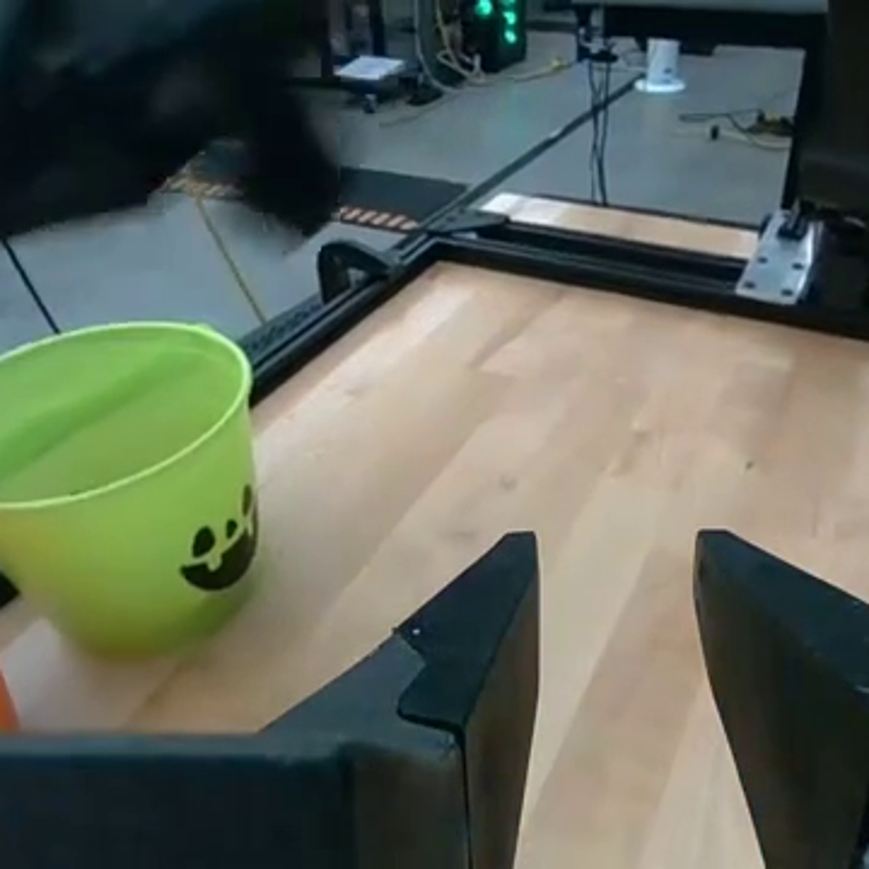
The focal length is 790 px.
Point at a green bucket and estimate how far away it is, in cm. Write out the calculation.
Position in the image: (90, 442)
Opposite edges: (37, 344), (229, 613)
Size in pixels = sqrt((229 - 37)^2 + (613 - 344)^2) = 330 px
True size ≈ 16.9 cm
Distance from the camera = focal length * true size / size in pixels = 790 * 16.9 / 330 = 40.5 cm
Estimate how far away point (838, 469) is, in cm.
49.8
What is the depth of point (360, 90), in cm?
435.6
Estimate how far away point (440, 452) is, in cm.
51.5
